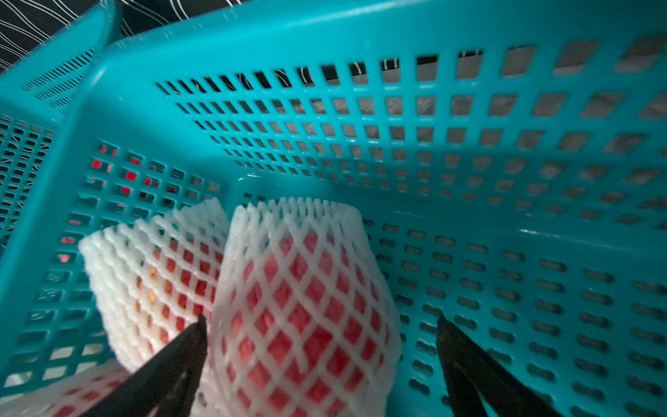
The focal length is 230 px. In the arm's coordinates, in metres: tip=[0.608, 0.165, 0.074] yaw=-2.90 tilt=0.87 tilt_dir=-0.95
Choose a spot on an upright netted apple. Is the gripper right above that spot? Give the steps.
Upright netted apple: at (302, 300)
Spot straight below the gripper: (325, 337)
Offset right in the image ≈ -0.001 m
Offset up in the image ≈ 0.014 m
Image right, in the arm's axes = (cos(yaw), sin(yaw)) = (cos(-2.90), sin(-2.90)) = (-0.971, -0.239)
Image up, in the arm's axes = (-sin(yaw), cos(yaw)) = (0.239, -0.971)
Move = offset right × image right + offset up × image up = -0.001 × (-0.971, -0.239) + 0.014 × (0.239, -0.971) = (0.004, -0.013) m
Target = tip + move = (0.608, 0.165) + (0.004, -0.013) = (0.612, 0.152) m
Distance to move = √(0.004² + (-0.013)²) = 0.014 m
Lined up (within 0.02 m)? 0.014 < 0.02, so yes
